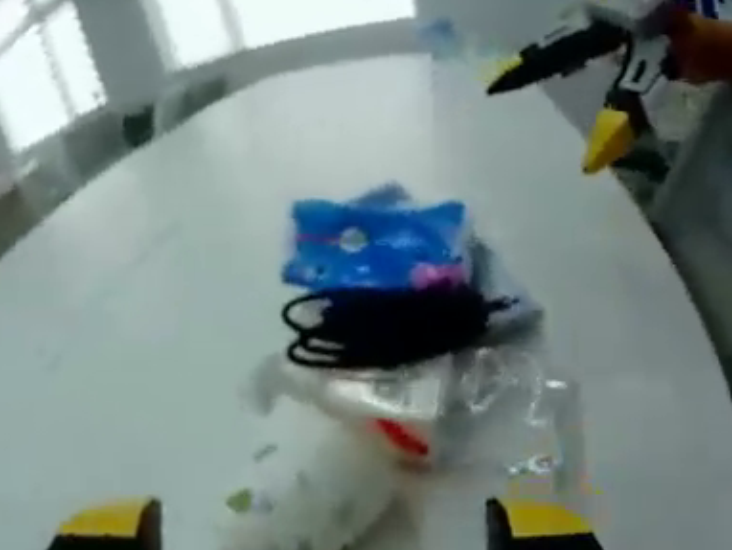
**Question:** Pixel [539, 73] — depth? A rough figure will do. Don't use digits.
**Answer:** Thirty centimetres

**Question:** Any idea how far pixel [294, 514] is from pixel [504, 296]? A rough figure will do. Don't use digits.
**Answer:** Twenty centimetres

**Question:** Is distance camera to pixel [504, 296] smaller than 44 centimetres?
**Answer:** Yes

**Question:** Where along the depth axis is pixel [585, 83], counting from the camera? A rough figure will do. Don't use digits.
**Answer:** One hundred ninety-seven centimetres

